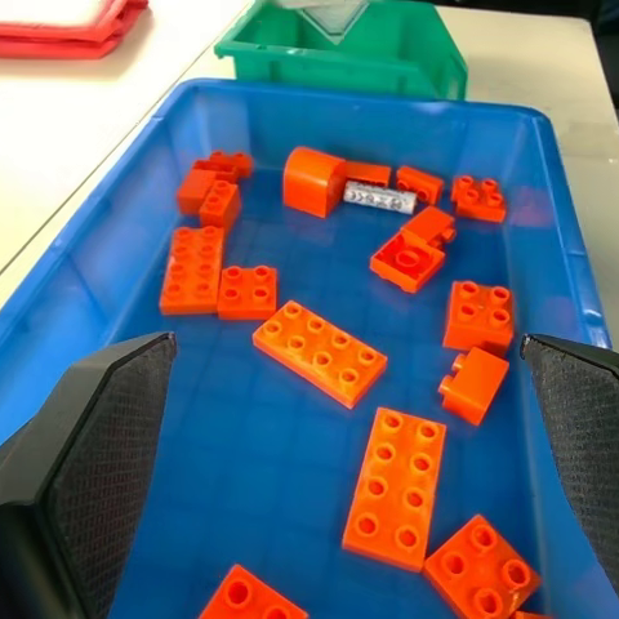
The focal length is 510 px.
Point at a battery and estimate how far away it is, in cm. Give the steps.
Location: (378, 197)
Opposite edges: (344, 191), (415, 204)
Apparent size = √((415 − 344)² + (204 − 191)²) = 72 px
Actual size ≈ 4.4 cm
Distance = focal length × actual size / apparent size = 510 × 4.4 / 72 = 31.2 cm
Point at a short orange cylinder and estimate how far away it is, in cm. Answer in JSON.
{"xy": [314, 177], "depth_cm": 30.2}
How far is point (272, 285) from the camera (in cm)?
26.5
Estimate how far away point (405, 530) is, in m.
0.183
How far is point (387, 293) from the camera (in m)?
0.273
